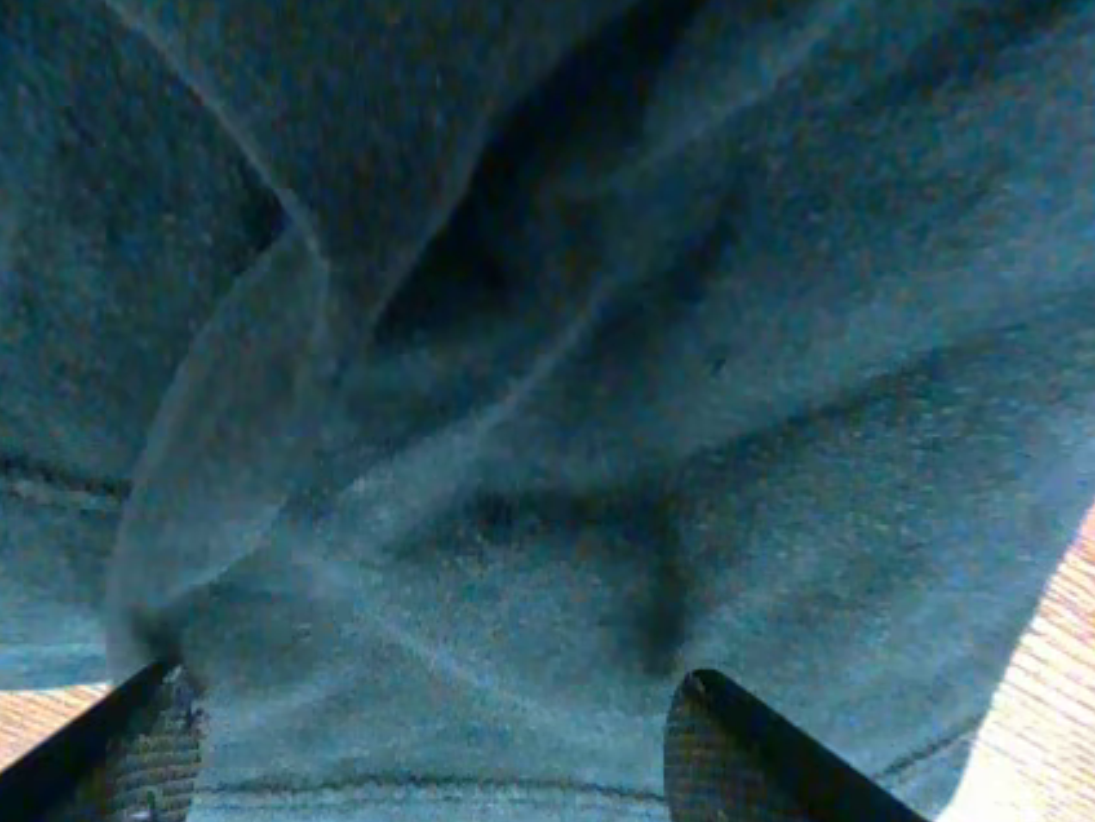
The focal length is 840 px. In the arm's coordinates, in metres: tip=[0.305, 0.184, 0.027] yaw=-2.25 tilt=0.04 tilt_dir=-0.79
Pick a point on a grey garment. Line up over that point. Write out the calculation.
Grey garment: at (450, 332)
Where the gripper would land: (427, 633)
Error right in the image ≈ 0.003 m
Error up in the image ≈ 0.040 m
Image right, in the arm's axes = (cos(yaw), sin(yaw)) = (cos(-2.25), sin(-2.25)) = (-0.628, -0.778)
Image up, in the arm's axes = (-sin(yaw), cos(yaw)) = (0.778, -0.628)
Move = error right · image right + error up · image up = 0.003 · (-0.628, -0.778) + 0.040 · (0.778, -0.628) = (0.029, -0.027) m
Goal = tip + move = (0.305, 0.184) + (0.029, -0.027) = (0.334, 0.157) m
Length of the move = √(0.029² + (-0.027)²) = 0.040 m
Already lined up (within 0.02 m)? 0.040 ≥ 0.02, so no
